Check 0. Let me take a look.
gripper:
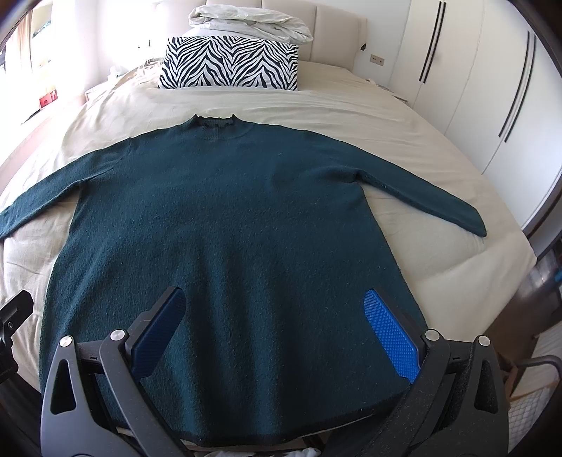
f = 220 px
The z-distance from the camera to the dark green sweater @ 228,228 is 26 centimetres.
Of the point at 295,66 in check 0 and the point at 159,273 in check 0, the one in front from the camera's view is the point at 159,273 in check 0.
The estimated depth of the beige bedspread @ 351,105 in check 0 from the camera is 70 centimetres.
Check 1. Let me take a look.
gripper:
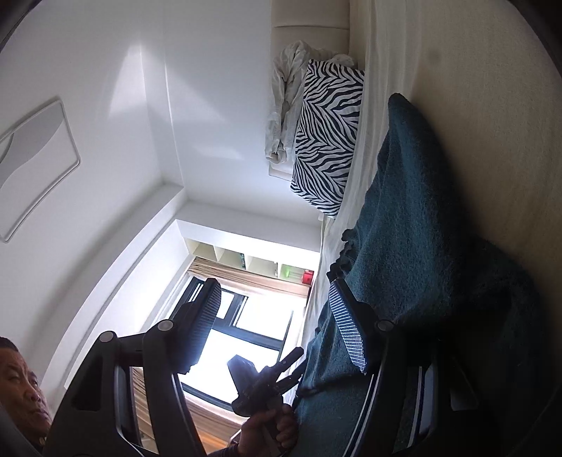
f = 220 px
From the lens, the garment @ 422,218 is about 9 centimetres away.
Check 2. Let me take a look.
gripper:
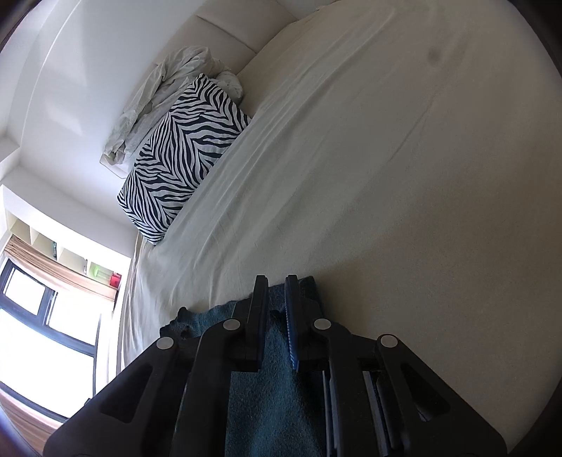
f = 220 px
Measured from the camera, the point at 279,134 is 31 centimetres away.
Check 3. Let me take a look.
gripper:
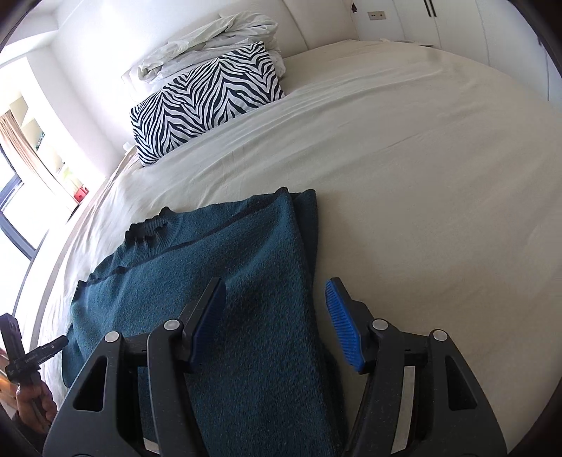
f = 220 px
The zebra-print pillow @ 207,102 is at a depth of 60 centimetres.
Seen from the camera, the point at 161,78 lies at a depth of 70 centimetres.
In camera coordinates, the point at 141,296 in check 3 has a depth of 21 centimetres.
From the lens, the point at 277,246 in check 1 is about 244 centimetres away.
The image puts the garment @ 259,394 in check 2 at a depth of 14 centimetres.
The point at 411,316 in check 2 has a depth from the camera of 10 centimetres.
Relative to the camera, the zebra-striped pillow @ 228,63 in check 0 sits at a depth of 70 centimetres.
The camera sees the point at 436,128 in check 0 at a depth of 140 centimetres.
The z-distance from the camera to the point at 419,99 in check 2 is 15 centimetres.
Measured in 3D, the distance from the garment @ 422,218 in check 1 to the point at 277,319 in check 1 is 293 centimetres.
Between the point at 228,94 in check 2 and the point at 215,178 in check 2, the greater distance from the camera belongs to the point at 228,94 in check 2.
